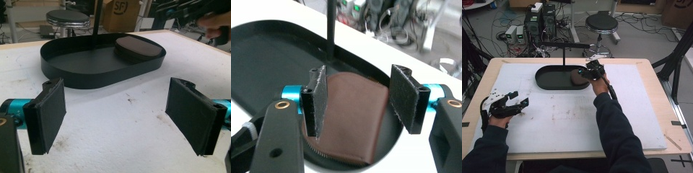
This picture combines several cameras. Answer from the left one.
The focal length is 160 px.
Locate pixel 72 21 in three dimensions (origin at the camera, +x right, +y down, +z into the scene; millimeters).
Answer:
(-289, -438, 1027)

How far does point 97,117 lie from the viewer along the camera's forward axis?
210 millimetres

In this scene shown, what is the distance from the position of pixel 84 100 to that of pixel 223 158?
191mm

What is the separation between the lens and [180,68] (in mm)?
393

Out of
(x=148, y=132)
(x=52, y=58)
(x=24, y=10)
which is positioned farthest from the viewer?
(x=24, y=10)

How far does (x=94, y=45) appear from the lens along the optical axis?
0.382 metres

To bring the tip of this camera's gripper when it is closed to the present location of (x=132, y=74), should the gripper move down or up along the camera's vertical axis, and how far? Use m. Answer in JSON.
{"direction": "up", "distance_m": 0.031}

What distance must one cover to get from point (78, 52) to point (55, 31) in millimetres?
1977

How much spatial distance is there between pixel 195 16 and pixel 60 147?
321mm

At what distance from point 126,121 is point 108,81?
8.2cm

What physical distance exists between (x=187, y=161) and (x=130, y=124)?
75 millimetres

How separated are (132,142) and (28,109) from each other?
0.149m

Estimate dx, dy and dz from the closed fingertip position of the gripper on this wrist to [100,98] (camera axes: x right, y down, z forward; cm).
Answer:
(-2.5, 1.1, 12.9)

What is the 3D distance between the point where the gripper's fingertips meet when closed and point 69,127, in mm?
102

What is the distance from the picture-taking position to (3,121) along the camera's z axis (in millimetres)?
60

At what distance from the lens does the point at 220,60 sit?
0.502 m

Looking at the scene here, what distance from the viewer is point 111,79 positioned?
10.70 inches

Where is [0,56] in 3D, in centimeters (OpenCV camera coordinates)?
(-22.3, -5.8, 28.6)

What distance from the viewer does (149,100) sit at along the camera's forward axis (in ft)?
0.865

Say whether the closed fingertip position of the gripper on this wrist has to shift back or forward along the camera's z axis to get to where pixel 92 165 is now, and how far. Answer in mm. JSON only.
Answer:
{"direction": "forward", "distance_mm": 43}

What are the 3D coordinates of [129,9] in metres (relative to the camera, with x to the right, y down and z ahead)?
(0.219, -1.236, 2.514)

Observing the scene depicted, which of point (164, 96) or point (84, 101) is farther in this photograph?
point (164, 96)

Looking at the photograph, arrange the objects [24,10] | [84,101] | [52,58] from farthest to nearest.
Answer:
[24,10] > [52,58] > [84,101]

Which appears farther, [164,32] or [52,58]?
[164,32]

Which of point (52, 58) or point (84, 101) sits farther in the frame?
point (52, 58)

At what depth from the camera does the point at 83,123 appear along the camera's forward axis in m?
0.197

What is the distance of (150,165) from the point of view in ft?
0.560
